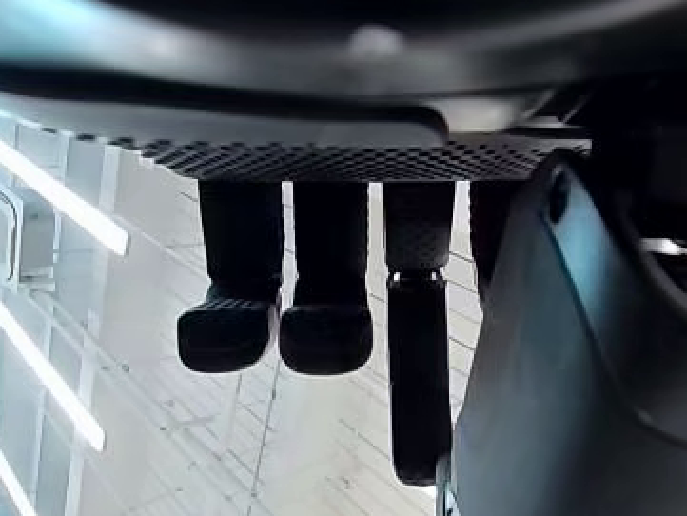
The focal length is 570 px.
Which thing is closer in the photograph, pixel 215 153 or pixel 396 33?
pixel 396 33

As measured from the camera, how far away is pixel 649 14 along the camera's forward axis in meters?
0.043

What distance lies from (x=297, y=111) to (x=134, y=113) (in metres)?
0.017

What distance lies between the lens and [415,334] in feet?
0.483

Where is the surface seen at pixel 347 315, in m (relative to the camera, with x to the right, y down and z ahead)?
(0.001, 0.015, 0.143)

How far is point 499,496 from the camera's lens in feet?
0.202

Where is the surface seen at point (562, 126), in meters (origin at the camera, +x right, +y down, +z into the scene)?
(0.025, -0.015, 0.063)

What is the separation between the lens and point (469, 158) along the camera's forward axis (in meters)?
0.088

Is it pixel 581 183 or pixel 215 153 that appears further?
pixel 215 153

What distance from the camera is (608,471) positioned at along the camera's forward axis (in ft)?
0.156

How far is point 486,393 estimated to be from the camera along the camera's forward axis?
66 mm

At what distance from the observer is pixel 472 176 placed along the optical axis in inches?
4.16

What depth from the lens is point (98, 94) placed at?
0.183ft

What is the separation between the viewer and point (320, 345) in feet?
0.466

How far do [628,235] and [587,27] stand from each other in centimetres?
1.7

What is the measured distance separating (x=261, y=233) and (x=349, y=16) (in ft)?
0.302

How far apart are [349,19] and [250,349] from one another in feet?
0.324

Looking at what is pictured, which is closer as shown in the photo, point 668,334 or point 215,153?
point 668,334

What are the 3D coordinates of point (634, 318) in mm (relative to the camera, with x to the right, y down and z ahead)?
(23, 5, 44)

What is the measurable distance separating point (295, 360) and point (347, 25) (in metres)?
0.107
